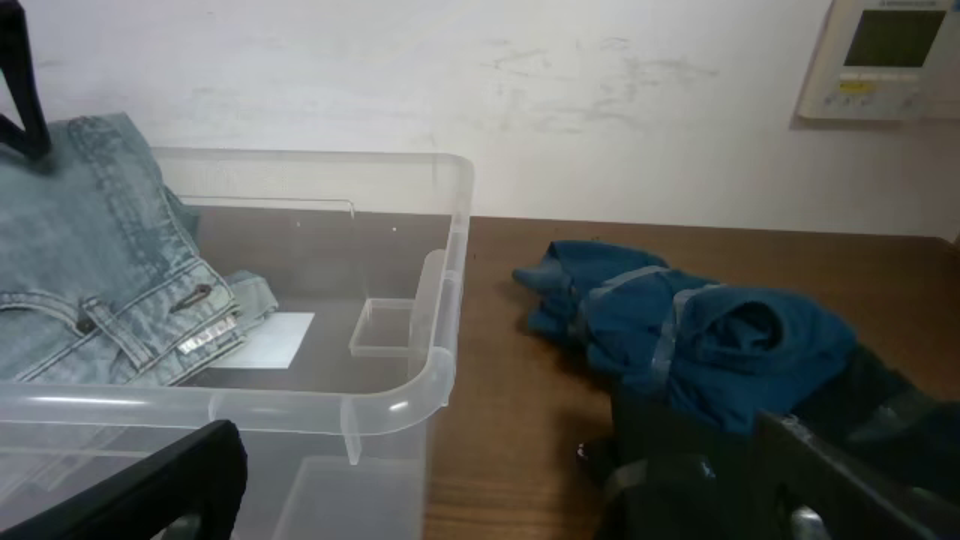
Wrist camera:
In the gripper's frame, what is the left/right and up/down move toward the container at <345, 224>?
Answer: Left by 11.1 cm; down by 6.4 cm.
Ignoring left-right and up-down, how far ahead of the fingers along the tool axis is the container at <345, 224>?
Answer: 31.2 cm.
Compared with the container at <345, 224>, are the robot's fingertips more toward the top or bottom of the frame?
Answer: Bottom.
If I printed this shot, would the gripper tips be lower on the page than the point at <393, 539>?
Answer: No.
